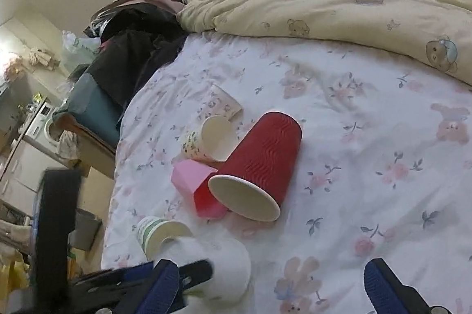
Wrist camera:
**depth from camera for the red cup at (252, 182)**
About 24.7 cm.

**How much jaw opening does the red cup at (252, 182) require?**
About 7.3 cm.

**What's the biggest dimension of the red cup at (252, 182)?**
About 13.4 cm.

